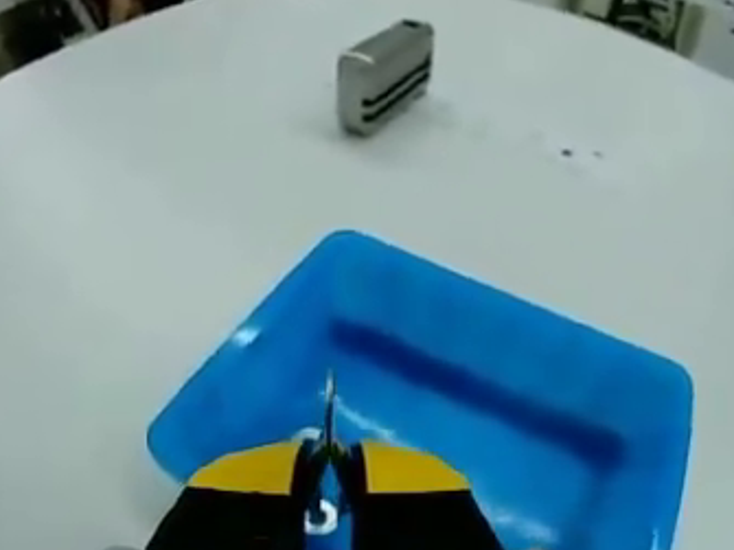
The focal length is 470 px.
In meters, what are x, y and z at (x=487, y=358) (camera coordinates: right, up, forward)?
(0.052, -0.037, 0.195)

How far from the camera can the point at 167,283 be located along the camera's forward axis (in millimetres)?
241

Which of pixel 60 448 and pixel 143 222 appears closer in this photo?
pixel 60 448

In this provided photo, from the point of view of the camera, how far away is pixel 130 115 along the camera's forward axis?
37.2 cm

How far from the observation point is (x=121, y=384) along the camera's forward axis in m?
0.195

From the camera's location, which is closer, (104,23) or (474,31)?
(474,31)

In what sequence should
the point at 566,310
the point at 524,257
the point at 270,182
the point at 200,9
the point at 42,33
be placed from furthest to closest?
1. the point at 42,33
2. the point at 200,9
3. the point at 270,182
4. the point at 524,257
5. the point at 566,310

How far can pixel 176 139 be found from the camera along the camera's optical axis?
1.123 ft

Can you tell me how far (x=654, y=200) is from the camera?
1.046 feet

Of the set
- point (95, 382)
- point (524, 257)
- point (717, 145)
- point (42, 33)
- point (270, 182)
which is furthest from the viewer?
point (42, 33)

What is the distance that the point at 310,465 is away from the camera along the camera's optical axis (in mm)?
97

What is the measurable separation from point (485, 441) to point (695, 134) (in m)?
0.453

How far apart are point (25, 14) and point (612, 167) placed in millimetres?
2541

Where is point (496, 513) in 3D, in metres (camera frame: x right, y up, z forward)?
(0.054, -0.098, 0.167)

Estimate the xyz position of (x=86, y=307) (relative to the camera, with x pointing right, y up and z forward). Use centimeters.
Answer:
(-15.4, -2.2, 22.4)

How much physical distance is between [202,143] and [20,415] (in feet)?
0.803

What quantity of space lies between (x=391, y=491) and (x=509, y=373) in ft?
0.413

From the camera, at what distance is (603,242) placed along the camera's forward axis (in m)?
0.282

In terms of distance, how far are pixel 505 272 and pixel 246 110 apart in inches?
10.27

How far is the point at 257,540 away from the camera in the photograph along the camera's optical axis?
64mm

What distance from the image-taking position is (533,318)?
0.174 meters

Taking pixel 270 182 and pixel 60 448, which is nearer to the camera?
pixel 60 448

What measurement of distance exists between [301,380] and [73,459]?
0.113 metres
